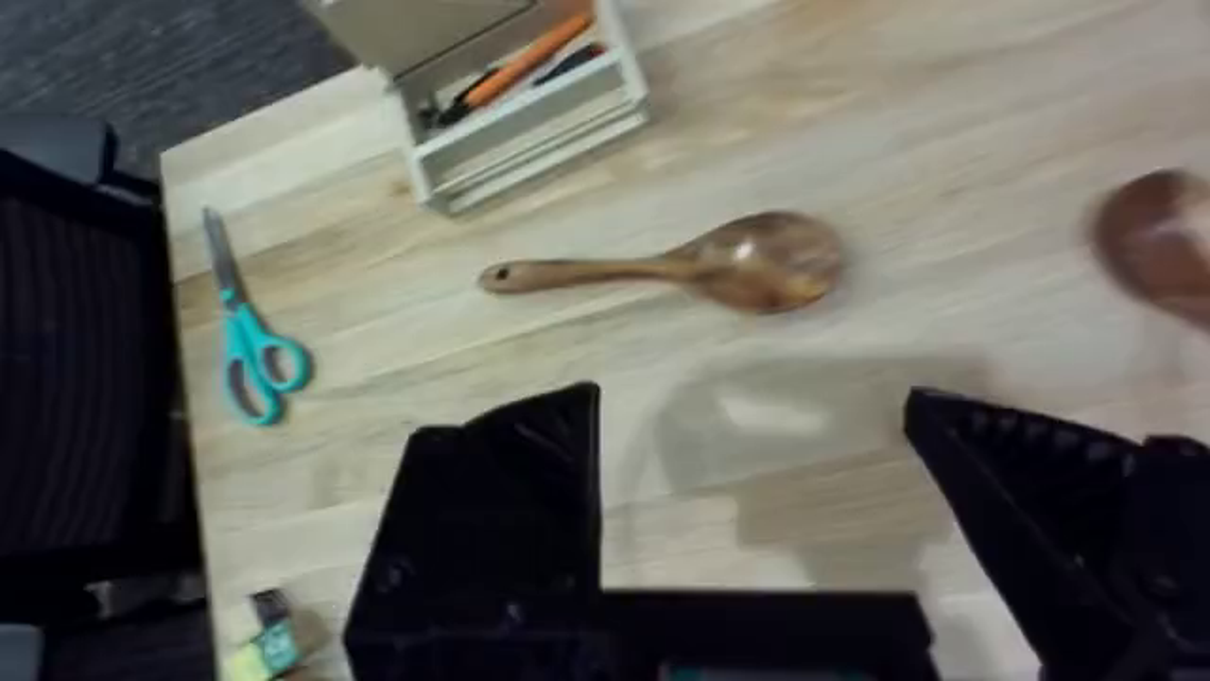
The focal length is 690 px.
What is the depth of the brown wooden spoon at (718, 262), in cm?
49.0
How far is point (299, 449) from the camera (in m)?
0.571
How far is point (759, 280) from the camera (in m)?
0.451
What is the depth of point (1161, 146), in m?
0.406
